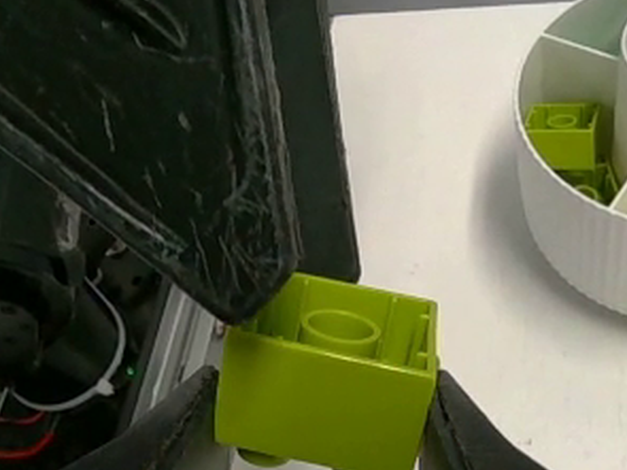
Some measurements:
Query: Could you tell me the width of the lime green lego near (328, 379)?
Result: About 0.031 metres.
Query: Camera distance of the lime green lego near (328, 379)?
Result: About 0.122 metres.
